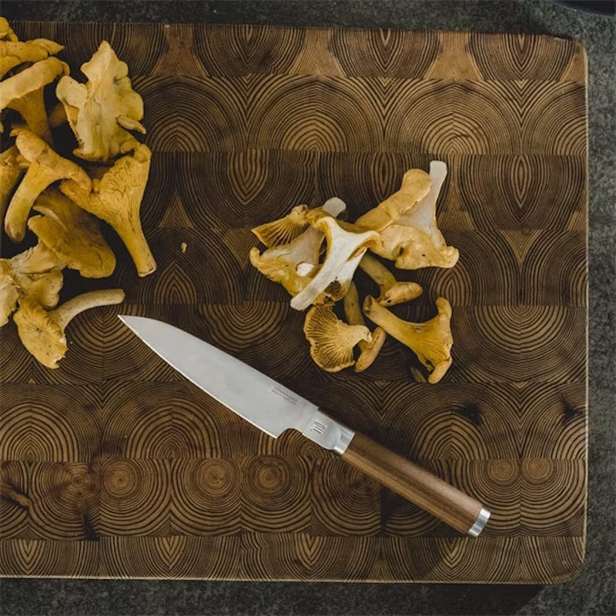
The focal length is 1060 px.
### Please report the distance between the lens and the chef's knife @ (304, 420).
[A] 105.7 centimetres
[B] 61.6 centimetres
[B]

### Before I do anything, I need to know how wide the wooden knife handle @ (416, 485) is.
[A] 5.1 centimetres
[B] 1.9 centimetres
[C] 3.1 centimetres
[B]

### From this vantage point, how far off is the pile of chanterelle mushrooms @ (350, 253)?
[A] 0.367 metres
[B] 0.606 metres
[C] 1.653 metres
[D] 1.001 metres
[B]

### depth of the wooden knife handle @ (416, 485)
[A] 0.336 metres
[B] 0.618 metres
[B]

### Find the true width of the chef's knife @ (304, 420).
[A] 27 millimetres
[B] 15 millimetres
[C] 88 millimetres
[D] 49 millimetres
[A]

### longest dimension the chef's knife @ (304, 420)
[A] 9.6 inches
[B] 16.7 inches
[A]

